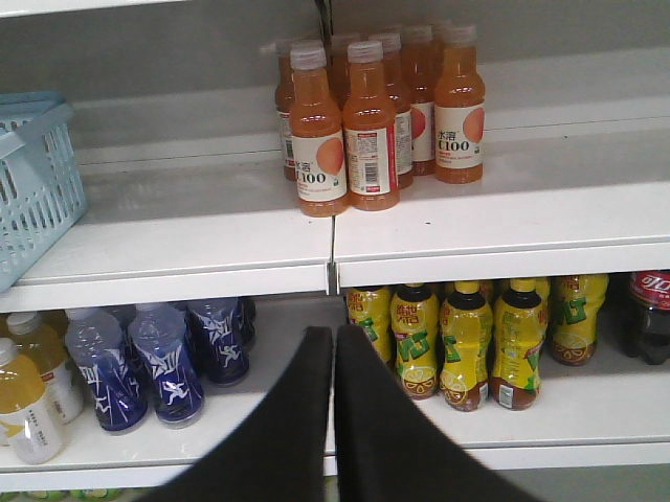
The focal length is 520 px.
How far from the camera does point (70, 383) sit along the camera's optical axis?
0.770m

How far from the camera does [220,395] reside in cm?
80.8

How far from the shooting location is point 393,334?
2.520ft

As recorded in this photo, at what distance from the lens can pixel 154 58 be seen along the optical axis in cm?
80.1

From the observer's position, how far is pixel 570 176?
0.690 m

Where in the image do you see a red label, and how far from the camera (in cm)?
(654, 283), 71.9 cm

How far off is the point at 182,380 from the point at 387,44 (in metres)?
0.528

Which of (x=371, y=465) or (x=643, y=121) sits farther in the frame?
(x=643, y=121)

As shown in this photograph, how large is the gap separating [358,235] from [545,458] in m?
0.384

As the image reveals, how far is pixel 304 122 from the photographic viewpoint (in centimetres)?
60.1

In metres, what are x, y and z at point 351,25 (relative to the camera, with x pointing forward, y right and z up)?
(0.774, 0.028, 0.312)

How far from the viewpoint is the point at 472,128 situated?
66.8 centimetres

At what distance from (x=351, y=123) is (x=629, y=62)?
47.3 centimetres

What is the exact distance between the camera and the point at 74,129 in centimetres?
85.8

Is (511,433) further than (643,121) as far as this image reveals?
No

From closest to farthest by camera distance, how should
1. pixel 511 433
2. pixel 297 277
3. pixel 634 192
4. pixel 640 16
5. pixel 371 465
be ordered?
pixel 371 465
pixel 297 277
pixel 634 192
pixel 511 433
pixel 640 16

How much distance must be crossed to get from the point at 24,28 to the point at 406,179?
24.40 inches

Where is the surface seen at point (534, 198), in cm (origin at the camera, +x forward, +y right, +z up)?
(64.0, 24.8, 4.5)
